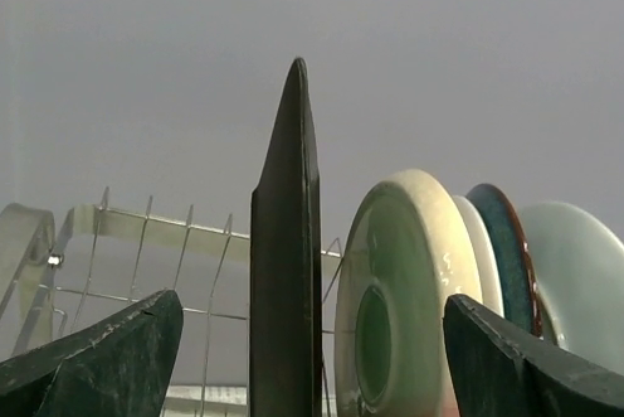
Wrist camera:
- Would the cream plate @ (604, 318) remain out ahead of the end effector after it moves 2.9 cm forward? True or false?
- true
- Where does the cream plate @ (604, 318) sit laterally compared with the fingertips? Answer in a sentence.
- It comes to 15 cm right.
